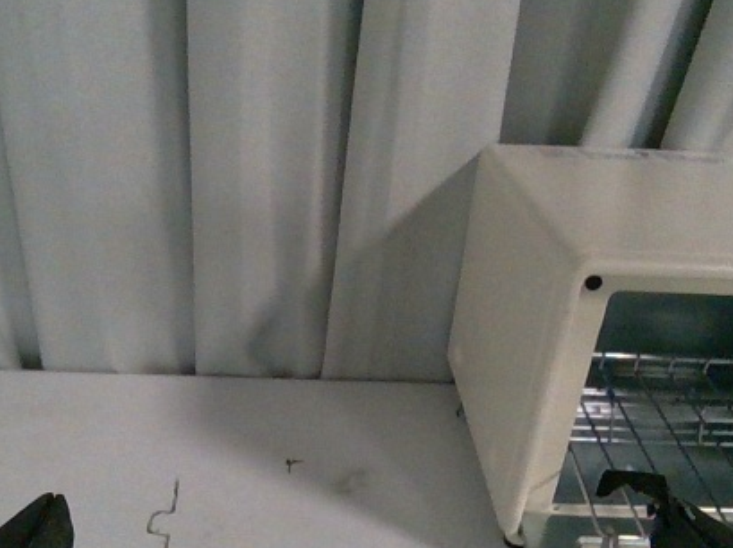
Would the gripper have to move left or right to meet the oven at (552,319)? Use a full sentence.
To bring the tool in line with the oven at (552,319), nudge it right.
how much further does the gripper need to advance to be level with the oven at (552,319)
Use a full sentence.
The gripper's remaining advance to be level with the oven at (552,319) is 227 millimetres.
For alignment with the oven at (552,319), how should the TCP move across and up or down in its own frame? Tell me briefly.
Shift 122 millimetres to the right and 90 millimetres down.
